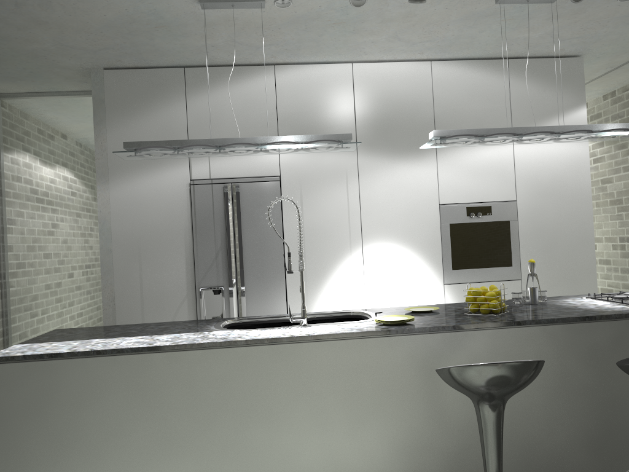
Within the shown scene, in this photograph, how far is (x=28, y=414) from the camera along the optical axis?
2624 millimetres

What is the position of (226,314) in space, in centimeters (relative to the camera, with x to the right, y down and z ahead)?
(-74, 66, 455)

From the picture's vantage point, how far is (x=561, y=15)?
3.96 meters

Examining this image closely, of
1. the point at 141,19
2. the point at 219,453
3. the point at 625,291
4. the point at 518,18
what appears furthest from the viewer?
the point at 625,291

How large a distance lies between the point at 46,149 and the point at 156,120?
1.32 meters

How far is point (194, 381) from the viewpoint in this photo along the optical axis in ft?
8.84

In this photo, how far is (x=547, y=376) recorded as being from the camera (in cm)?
284

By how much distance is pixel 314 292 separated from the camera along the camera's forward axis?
4655 mm

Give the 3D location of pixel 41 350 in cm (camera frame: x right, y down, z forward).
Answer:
(-137, 57, 274)

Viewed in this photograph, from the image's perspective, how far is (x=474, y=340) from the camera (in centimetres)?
282

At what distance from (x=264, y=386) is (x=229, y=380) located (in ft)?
0.58

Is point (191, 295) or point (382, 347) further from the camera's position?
point (191, 295)

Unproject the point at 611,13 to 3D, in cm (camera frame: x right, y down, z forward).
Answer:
(217, -163, 398)

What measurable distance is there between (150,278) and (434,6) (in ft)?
9.91

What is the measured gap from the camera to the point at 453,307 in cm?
350

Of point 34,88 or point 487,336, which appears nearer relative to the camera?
point 487,336

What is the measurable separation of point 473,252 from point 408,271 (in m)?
0.60

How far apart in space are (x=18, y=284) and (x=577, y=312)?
4.69 meters

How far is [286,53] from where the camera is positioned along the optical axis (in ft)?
14.6

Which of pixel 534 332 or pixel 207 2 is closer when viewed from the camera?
pixel 534 332

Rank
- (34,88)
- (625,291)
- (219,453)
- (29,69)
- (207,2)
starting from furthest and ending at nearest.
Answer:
(625,291) → (34,88) → (29,69) → (207,2) → (219,453)

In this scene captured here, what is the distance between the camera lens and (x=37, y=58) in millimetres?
4262

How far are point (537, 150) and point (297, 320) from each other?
3.01m
